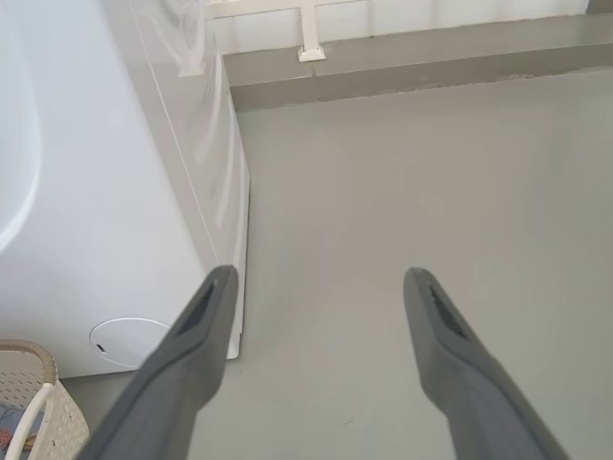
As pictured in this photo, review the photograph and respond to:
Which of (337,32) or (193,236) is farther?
(337,32)

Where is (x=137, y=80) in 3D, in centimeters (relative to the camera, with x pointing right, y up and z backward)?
(-12.1, 10.7, -29.5)

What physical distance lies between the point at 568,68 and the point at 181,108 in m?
1.011

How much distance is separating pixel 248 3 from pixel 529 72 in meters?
0.690

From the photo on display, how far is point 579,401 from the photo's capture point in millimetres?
474

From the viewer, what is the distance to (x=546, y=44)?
38.56 inches

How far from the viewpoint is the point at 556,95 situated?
927 mm

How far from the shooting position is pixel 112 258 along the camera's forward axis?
40.0 cm

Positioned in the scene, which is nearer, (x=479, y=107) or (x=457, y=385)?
(x=457, y=385)

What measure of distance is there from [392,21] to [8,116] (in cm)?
101.5

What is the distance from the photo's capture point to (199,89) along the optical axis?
18.44 inches

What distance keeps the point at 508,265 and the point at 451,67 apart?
57.1 cm

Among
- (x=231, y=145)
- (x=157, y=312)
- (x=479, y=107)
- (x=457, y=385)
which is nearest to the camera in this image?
(x=457, y=385)

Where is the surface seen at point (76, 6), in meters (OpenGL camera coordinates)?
(-0.142, 0.138, -0.250)

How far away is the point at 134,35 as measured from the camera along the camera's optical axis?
0.959 ft

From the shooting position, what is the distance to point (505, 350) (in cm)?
52.6

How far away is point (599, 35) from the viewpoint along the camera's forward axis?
0.986 meters

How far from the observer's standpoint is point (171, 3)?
1.275ft

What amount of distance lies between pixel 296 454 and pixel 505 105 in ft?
2.705

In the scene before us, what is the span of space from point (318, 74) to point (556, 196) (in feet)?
1.894

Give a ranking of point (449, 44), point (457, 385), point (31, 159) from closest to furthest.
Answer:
point (457, 385) < point (31, 159) < point (449, 44)

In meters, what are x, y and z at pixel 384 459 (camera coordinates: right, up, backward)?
(0.084, -0.244, -0.458)
